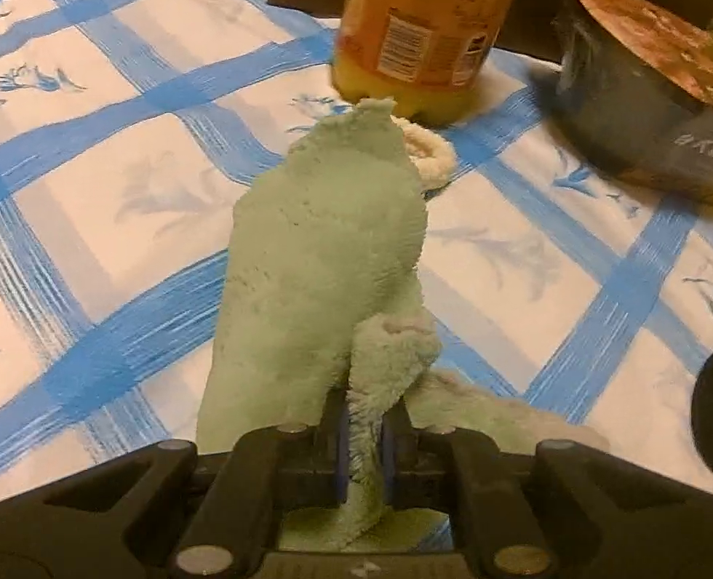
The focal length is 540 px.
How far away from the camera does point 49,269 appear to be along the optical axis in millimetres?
187

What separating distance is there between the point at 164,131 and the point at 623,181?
0.269m

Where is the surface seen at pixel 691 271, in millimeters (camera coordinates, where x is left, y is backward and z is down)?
(-199, -278, -9)

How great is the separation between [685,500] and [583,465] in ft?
0.071

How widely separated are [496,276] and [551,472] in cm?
16.2

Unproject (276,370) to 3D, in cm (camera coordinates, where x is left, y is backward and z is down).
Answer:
(2.1, -13.9, 2.1)

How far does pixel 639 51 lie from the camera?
0.775ft

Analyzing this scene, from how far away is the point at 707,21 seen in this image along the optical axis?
0.332m

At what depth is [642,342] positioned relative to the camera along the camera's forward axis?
0.240m

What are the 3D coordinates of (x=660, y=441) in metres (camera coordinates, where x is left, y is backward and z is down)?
(-0.137, -0.211, 0.070)

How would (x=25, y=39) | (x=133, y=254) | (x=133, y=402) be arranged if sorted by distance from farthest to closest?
(x=25, y=39), (x=133, y=254), (x=133, y=402)

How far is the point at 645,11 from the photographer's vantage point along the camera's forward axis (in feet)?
0.932

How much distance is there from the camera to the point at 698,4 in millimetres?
320

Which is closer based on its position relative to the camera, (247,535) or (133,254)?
(247,535)

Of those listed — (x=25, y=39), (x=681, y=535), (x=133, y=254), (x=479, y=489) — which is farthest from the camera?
(x=25, y=39)

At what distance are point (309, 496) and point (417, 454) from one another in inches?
0.91

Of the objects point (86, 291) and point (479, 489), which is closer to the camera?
point (479, 489)

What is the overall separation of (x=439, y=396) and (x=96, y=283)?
13.3 centimetres

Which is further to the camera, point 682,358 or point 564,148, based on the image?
point 564,148

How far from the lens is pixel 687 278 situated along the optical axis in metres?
0.274

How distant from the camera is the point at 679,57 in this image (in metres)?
0.249

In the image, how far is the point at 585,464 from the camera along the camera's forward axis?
3.42 inches

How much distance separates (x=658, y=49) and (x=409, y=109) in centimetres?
14.8
